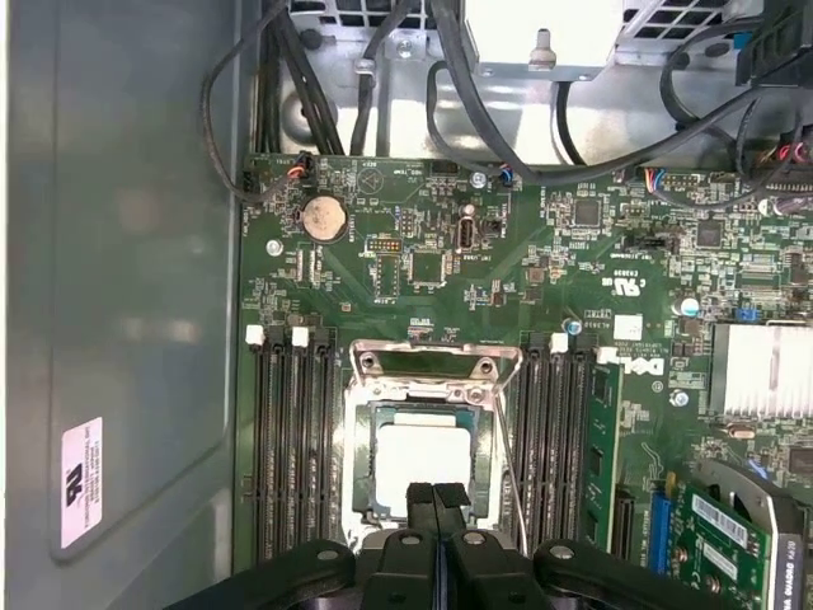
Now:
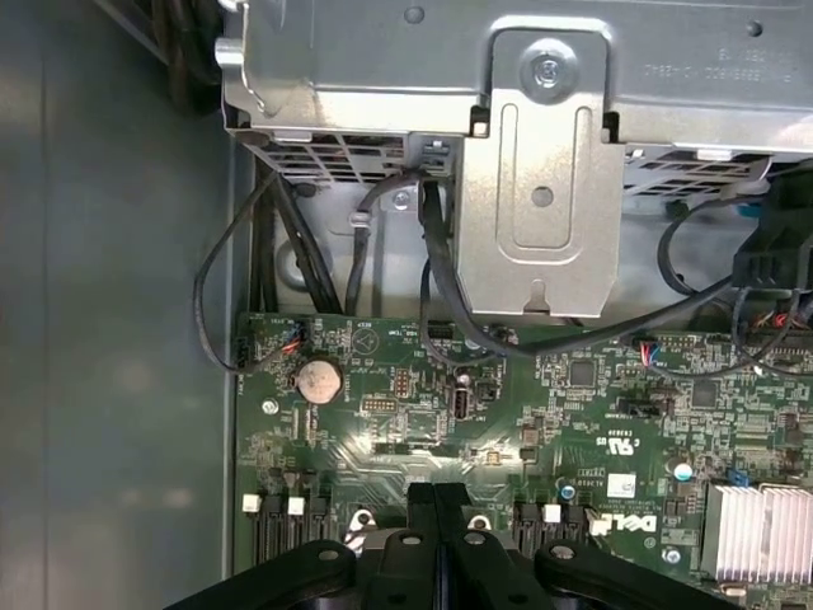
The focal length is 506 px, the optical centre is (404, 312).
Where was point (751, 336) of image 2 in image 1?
[755, 171]
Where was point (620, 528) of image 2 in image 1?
[627, 371]
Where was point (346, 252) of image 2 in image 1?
[350, 104]
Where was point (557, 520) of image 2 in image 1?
[564, 349]
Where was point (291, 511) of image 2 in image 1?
[295, 342]
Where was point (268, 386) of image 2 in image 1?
[273, 228]
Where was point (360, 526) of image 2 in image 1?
[364, 370]
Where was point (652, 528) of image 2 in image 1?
[659, 371]
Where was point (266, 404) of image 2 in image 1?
[270, 245]
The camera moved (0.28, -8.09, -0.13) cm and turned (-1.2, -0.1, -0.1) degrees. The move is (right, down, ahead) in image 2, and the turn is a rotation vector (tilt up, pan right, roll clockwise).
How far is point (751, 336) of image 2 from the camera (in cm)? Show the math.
Same point in image 1: (755, 171)
Lens distortion: small
Without the rotation = (755, 171) rotated by (1.2, 0.1, 0.1) degrees = (759, 160)
Disparity in y = 160 − 336 = -176 px
Pixels from centre = 160 − 312 = -152 px
Depth = (focal length × move down − pixels from centre × move ahead) ÷ disparity = (506 × (-8.09) − (-152) × (-0.13)) ÷ (-176) = (-4093.54 − 19.76) ÷ (-176) = -4113.3 ÷ (-176) = 23.4 cm
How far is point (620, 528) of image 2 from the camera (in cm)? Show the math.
Same point in image 1: (627, 371)
Lens distortion: small
Without the rotation = (627, 371) rotated by (1.2, 0.1, 0.1) degrees = (627, 361)
Disparity in y = 361 − 528 = -167 px
Pixels from centre = 361 − 312 = 49 px
Depth = (focal length × move down − pixels from centre × move ahead) ÷ disparity = (506 × (-8.09) − 49 × (-0.13)) ÷ (-167) = (-4093.54 − (-6.37)) ÷ (-167) = -4087.17 ÷ (-167) = 24.5 cm
